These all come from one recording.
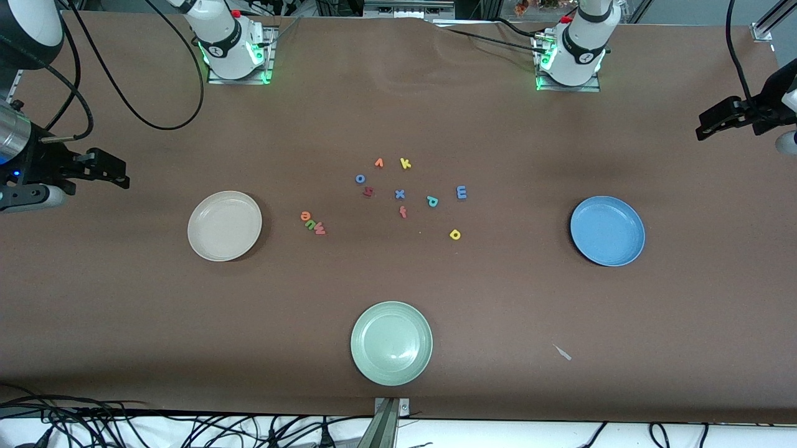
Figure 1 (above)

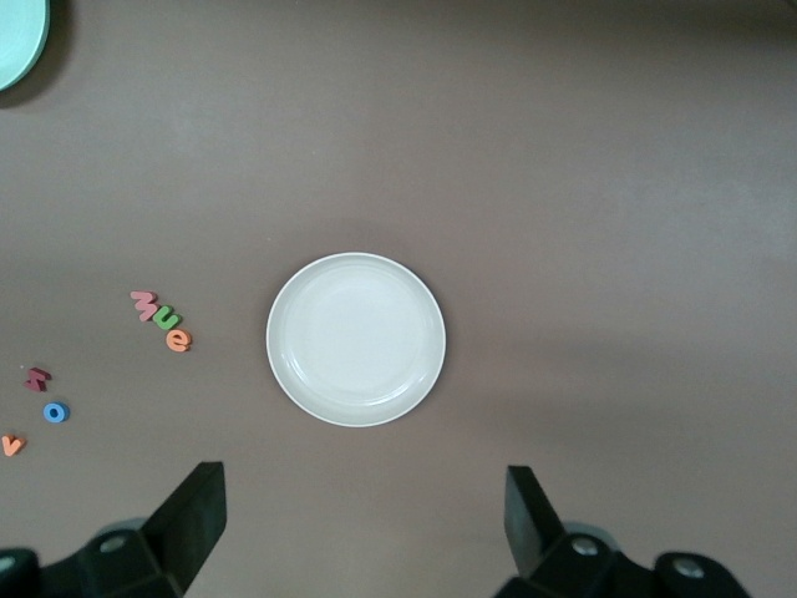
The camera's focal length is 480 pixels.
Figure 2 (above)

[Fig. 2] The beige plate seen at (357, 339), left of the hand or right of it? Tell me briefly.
From what I can see, left.
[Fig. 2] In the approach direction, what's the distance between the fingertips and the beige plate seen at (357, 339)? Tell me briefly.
Looks like 38.9 cm.
